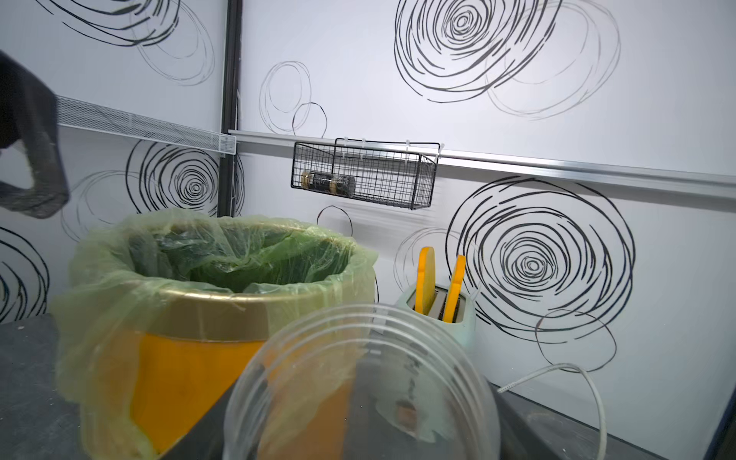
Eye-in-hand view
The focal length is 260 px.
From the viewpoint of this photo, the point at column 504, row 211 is 0.537 meters away.
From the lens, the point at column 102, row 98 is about 0.577 meters away.
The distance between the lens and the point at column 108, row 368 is 0.140 meters.
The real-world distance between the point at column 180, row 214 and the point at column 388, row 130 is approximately 0.483 meters.
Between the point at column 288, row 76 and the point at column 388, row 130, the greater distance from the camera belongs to the point at column 288, row 76.
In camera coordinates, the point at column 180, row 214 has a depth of 0.275 meters.
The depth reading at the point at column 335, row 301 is 0.171 meters.
